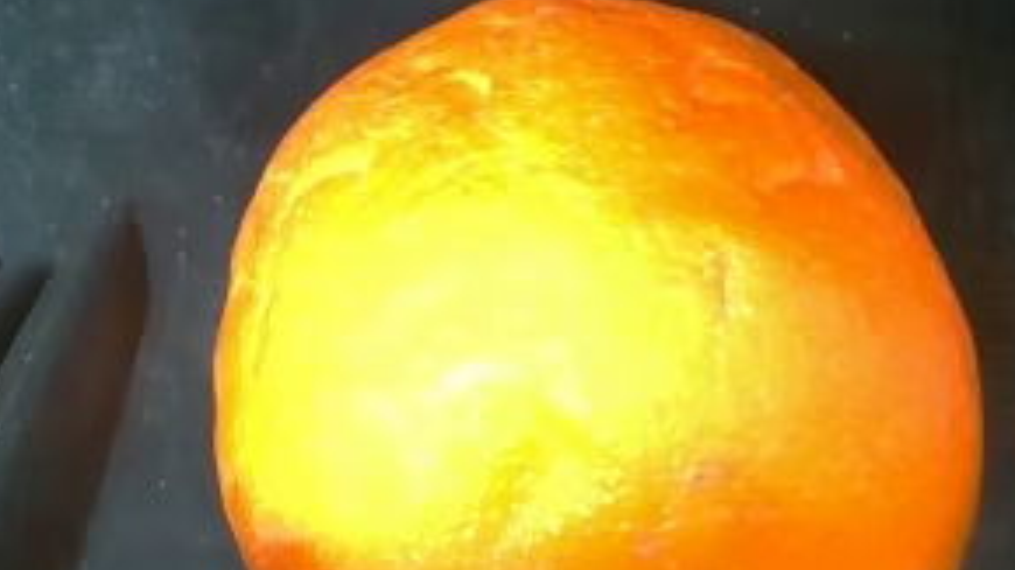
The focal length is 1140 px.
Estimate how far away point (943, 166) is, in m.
0.141
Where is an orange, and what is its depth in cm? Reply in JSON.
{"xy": [600, 435], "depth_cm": 7.9}
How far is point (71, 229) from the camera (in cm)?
14.8
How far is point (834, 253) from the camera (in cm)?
8.5
